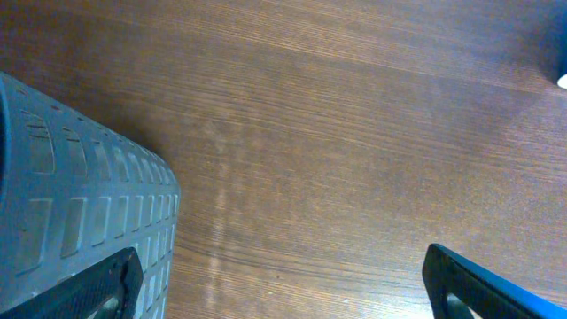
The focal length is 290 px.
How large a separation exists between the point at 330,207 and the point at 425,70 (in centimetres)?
21.1

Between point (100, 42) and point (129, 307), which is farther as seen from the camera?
point (100, 42)

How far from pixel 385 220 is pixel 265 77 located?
0.229 meters

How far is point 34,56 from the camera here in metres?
0.371

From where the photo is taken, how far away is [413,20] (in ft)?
1.205

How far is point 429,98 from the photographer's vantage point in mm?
357

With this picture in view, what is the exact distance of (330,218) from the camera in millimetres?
344

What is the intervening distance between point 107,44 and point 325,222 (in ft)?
1.183

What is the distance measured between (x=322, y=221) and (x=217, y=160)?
0.481 feet

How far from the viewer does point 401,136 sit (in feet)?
1.158

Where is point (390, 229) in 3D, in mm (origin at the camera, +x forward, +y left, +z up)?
(342, -125, -83)

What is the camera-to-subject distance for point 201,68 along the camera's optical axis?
36.6 cm

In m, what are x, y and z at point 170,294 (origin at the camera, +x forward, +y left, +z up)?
(0.340, 0.136, -0.160)

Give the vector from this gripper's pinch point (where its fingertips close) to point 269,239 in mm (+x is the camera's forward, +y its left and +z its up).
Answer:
(248, 17, -61)

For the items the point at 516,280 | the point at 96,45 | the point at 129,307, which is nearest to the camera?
the point at 129,307

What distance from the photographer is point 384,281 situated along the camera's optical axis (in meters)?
0.336

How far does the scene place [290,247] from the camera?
34.2 cm

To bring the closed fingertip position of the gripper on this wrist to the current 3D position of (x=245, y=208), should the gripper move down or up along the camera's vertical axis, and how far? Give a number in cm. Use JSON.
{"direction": "down", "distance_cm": 2.5}

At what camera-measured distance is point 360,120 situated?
1.168ft

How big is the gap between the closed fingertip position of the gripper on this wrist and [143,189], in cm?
16.8

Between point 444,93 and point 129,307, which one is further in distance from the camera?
point 444,93

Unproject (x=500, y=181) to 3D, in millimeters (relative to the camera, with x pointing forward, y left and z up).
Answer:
(345, -262, -25)

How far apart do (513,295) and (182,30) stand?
411 millimetres

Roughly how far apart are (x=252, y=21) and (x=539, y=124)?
38.0cm

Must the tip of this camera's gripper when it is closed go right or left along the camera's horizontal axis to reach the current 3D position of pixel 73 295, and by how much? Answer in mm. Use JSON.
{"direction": "left", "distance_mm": 48}

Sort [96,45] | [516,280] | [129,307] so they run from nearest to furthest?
[129,307]
[516,280]
[96,45]
